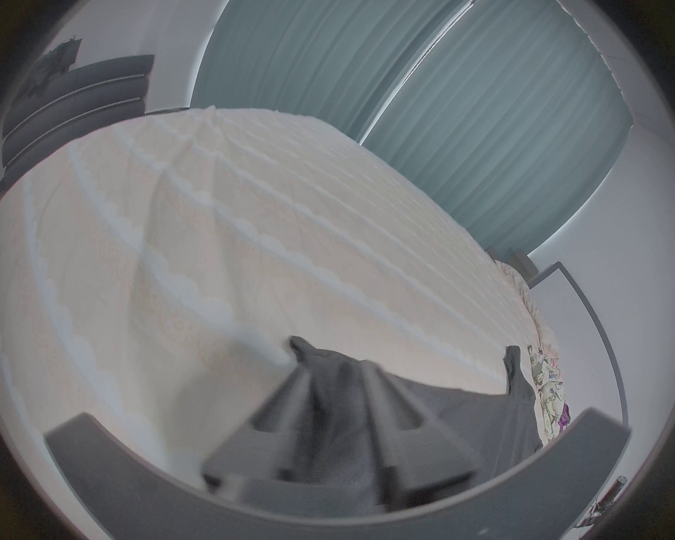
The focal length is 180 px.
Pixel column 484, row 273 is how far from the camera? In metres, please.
The depth is 0.588 m.
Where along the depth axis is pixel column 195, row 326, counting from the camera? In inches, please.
3.3 in from the camera.
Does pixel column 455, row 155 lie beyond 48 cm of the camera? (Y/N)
Y
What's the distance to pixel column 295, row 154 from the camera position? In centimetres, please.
Estimated at 31.2 cm.
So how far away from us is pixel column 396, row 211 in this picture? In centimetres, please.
Estimated at 39.2 cm.
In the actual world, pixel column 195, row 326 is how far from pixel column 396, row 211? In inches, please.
I get 16.1 in.
